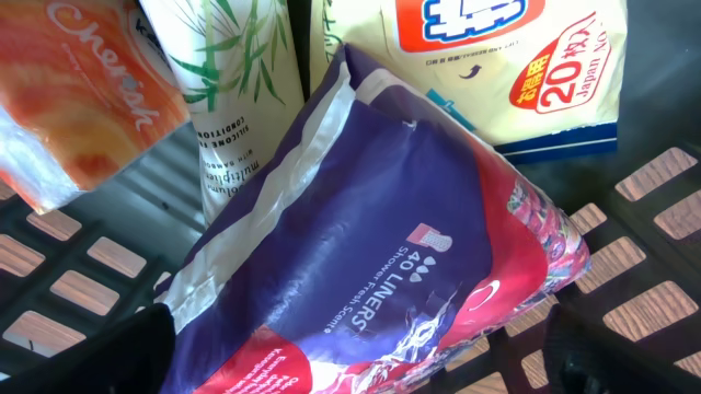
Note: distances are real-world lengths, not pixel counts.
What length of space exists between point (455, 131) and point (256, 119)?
0.07 metres

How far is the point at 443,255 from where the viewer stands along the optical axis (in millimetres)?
100

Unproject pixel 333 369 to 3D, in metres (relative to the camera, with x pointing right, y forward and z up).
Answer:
(-0.006, 0.113, -0.055)

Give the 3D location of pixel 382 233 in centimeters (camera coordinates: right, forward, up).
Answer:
(0.8, 9.3, -0.9)

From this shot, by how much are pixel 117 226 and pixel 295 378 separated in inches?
5.51

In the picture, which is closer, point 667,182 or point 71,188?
point 71,188

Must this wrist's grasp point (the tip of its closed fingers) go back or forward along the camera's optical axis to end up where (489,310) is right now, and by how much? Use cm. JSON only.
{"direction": "forward", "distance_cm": 2.8}

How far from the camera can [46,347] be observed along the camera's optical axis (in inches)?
5.66

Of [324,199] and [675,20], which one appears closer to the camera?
[324,199]

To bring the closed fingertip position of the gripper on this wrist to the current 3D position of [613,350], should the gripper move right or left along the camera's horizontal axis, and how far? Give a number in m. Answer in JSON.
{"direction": "right", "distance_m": 0.052}

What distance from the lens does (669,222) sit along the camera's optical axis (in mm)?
133

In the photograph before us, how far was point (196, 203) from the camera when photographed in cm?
19.5

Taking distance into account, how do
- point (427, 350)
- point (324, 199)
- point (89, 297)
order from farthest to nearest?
point (89, 297), point (427, 350), point (324, 199)

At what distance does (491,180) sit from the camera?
0.10m

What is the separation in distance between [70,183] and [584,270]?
18.4 cm

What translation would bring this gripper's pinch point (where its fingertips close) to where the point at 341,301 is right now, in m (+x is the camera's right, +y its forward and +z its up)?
(-0.002, 0.004, 0.005)

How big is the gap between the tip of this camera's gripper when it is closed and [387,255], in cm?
2.1

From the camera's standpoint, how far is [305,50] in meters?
0.15

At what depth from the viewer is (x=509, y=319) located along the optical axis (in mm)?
141

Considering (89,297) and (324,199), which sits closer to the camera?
(324,199)

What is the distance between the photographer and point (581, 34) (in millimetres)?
118

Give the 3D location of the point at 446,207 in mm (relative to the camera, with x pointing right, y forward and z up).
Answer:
(25, 95, -3)

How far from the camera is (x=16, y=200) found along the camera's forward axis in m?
0.16

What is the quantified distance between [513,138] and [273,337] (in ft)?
0.39

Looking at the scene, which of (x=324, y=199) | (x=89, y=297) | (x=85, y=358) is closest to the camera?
(x=85, y=358)

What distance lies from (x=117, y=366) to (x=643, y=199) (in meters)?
0.19

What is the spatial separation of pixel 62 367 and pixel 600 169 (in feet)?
0.65
